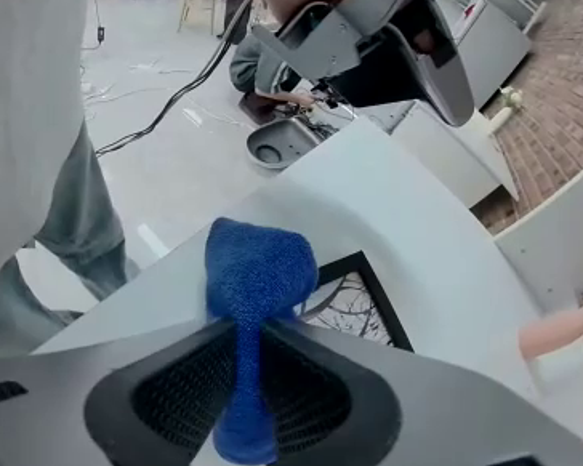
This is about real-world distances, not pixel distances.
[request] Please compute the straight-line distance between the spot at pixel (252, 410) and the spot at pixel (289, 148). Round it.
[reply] 144 cm or so.
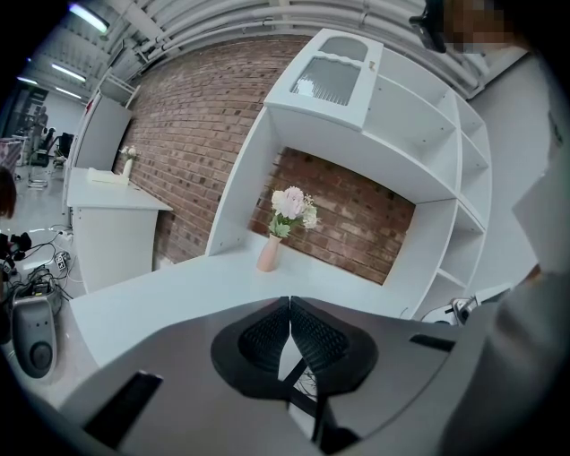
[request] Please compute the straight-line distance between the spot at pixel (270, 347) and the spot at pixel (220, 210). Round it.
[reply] 38 cm or so.
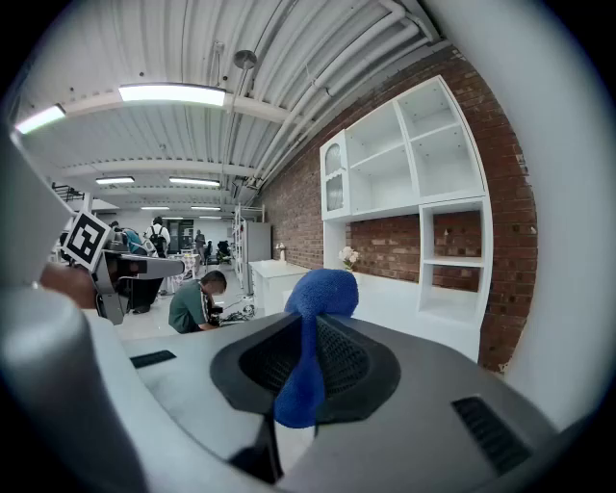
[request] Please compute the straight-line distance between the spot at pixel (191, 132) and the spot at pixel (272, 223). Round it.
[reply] 230 cm or so.
